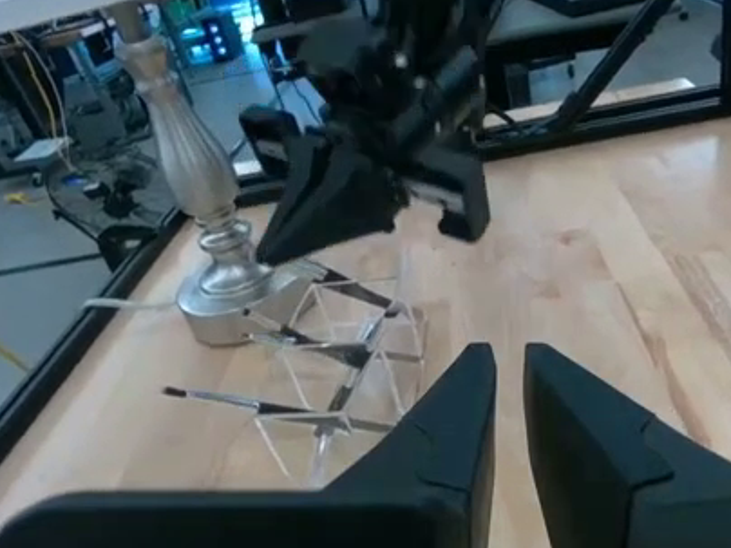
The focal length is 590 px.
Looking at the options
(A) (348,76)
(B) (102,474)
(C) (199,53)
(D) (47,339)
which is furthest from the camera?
(C) (199,53)

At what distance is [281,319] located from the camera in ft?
1.775

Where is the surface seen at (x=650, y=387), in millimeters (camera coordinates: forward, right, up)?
(364, 187, -75)

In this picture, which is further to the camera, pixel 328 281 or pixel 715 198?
pixel 715 198

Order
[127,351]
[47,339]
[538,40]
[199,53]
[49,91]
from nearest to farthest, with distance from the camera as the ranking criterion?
[127,351] → [538,40] → [47,339] → [49,91] → [199,53]

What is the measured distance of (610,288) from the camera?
1.513ft

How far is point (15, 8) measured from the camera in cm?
34.0

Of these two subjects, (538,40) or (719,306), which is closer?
(719,306)

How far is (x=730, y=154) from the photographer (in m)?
0.592

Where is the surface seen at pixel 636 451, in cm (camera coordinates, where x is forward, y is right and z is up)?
(6.2, 3.0, -2.0)

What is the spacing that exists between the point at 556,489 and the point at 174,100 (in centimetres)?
47.2

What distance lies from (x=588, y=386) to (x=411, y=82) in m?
0.291

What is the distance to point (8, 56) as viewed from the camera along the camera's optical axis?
14.882ft

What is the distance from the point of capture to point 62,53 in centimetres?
478.6

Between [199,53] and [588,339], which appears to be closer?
[588,339]

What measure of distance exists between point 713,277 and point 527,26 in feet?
2.534

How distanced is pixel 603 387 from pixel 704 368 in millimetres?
344

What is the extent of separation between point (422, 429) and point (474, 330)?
0.404 m

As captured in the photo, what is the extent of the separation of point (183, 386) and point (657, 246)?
1.388ft

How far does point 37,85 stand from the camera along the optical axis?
180.45 inches

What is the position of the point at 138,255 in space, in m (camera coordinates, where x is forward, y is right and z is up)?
(0.720, -0.260, 0.022)

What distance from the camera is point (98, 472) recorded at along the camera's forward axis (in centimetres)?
44.9

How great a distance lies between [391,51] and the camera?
32.3 cm
